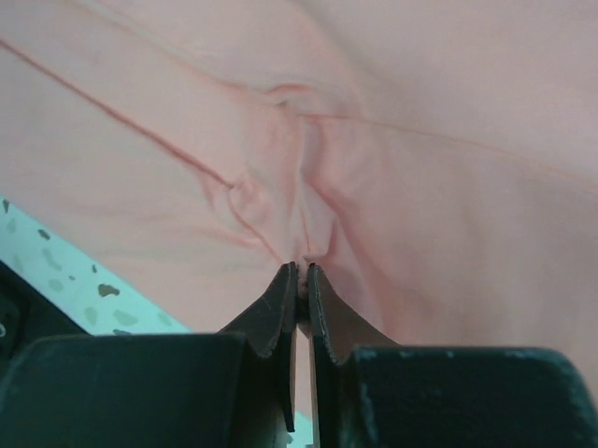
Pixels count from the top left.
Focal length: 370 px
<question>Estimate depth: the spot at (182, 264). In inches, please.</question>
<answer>It's 8.8 inches away.</answer>
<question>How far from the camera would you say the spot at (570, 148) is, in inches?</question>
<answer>The spot at (570, 148) sits about 5.6 inches away.</answer>
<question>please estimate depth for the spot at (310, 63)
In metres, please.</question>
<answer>Around 0.162 metres.</answer>
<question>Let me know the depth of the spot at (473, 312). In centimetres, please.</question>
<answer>Roughly 17.4 centimetres from the viewpoint.</answer>
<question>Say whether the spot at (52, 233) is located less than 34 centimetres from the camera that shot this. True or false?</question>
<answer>True.</answer>
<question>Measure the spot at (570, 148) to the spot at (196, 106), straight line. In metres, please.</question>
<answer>Around 0.168 metres.</answer>
